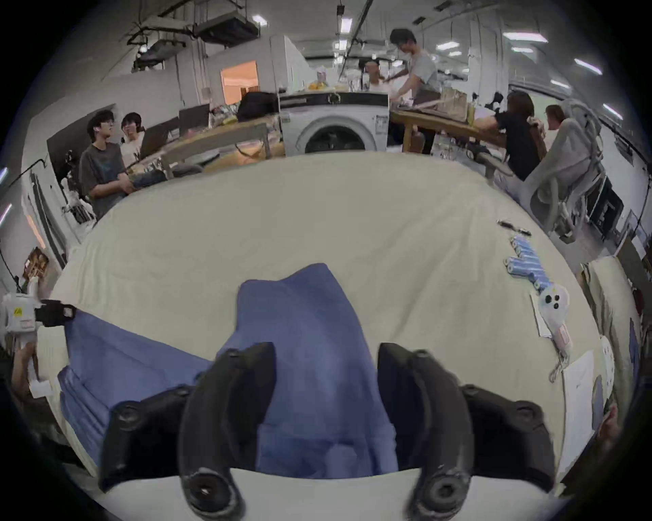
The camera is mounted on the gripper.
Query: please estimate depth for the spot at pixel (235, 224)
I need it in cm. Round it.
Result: 37 cm.
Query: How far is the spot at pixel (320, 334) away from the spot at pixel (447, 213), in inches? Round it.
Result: 14 in.
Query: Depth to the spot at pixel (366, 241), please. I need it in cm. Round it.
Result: 31 cm.
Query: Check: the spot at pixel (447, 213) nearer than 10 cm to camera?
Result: No.
